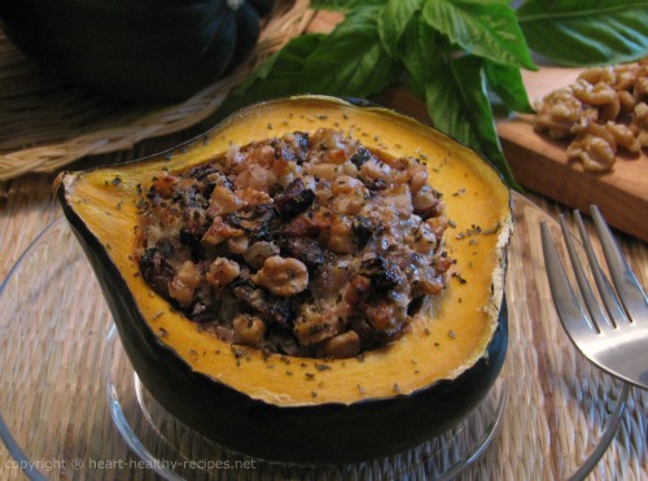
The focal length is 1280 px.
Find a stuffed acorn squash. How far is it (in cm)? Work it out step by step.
Pixel: (283, 326)
Opposite edges: (77, 236), (504, 310)
Apparent size = √((504 - 77)² + (310 - 236)²) = 433 px
Real size ≈ 12.2 cm
Distance from the camera = focal length × real size / apparent size = 1280 × 12.2 / 433 = 36.1 cm
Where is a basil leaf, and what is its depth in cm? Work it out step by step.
Pixel: (323, 65)
Opposite edges: (220, 106), (382, 48)
Apparent size = √((382 - 220)² + (106 - 48)²) = 172 px
Real size ≈ 7.3 cm
Distance from the camera = focal length × real size / apparent size = 1280 × 7.3 / 172 = 54.3 cm
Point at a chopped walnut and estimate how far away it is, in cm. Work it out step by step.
Pixel: (283, 276)
Opposite edges: (255, 274), (307, 278)
Apparent size = √((307 - 255)² + (278 - 274)²) = 52 px
Real size ≈ 1.4 cm
Distance from the camera = focal length × real size / apparent size = 1280 × 1.4 / 52 = 34.5 cm
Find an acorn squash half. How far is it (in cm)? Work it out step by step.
Pixel: (289, 384)
Opposite edges: (99, 279), (503, 329)
Apparent size = √((503 - 99)² + (329 - 279)²) = 407 px
Real size ≈ 11.3 cm
Distance from the camera = focal length × real size / apparent size = 1280 × 11.3 / 407 = 35.5 cm
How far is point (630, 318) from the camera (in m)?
0.415
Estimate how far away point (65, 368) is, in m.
0.411
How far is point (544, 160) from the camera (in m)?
0.529
